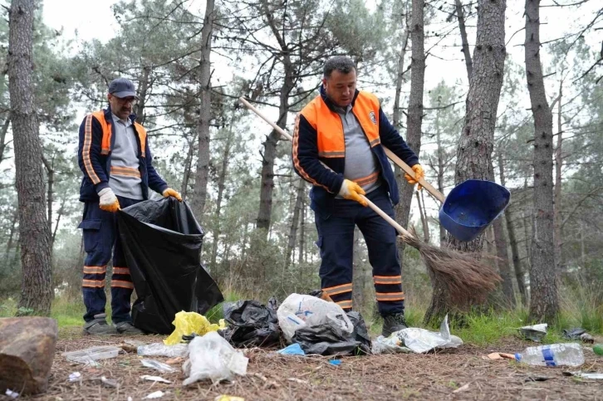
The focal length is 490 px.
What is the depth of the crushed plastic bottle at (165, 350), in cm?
260.9
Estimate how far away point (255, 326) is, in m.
2.920
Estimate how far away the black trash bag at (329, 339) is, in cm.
266.4
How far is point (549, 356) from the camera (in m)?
2.582
